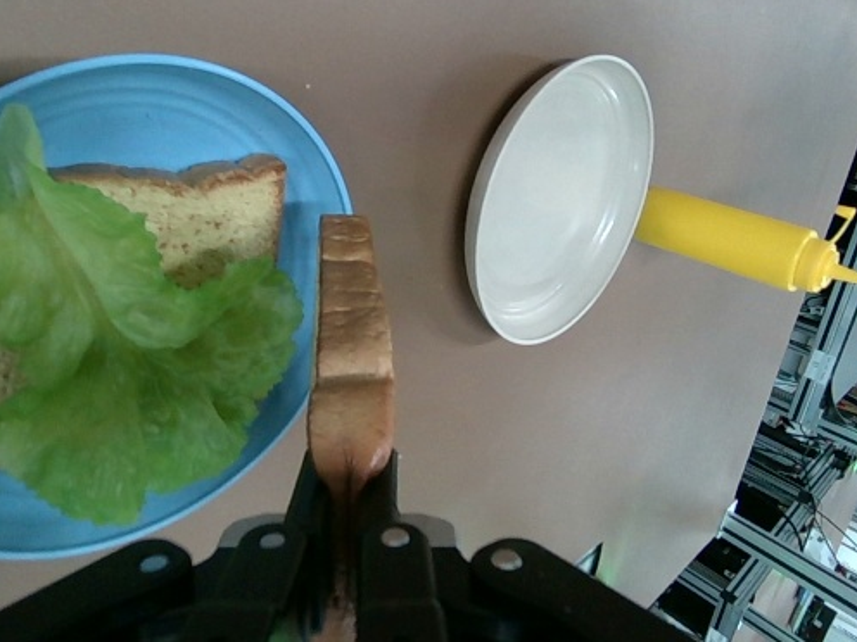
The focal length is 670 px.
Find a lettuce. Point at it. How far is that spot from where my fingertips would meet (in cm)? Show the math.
Where the fingertips would meet: pixel (348, 488), depth ≈ 16.4 cm
Lettuce: pixel (149, 373), depth ≈ 25.8 cm
Ahead = object depth − fingertip depth = 25.8 − 16.4 = 9.4 cm
Right of the fingertips ≈ -8.3 cm
Down from the fingertips ≈ -0.9 cm
Distance = √(ahead² + right² + down²) = √(9.4² + (-8.3)² + (-0.9)²) = 12.6 cm
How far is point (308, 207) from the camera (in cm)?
31.1
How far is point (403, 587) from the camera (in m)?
0.099
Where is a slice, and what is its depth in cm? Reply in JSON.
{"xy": [215, 214], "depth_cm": 27.0}
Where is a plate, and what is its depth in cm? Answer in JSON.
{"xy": [137, 111], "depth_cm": 25.0}
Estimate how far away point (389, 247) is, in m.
0.379
